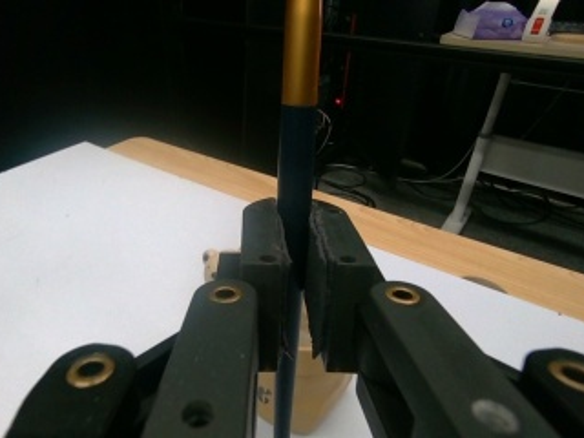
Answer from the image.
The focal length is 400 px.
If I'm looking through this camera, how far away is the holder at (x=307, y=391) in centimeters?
20.3cm
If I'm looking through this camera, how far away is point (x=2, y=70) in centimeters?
81.1cm
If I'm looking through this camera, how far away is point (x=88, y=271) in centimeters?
33.4cm
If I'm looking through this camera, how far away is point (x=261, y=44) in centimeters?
136.7cm
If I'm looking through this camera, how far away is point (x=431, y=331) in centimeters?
6.3cm
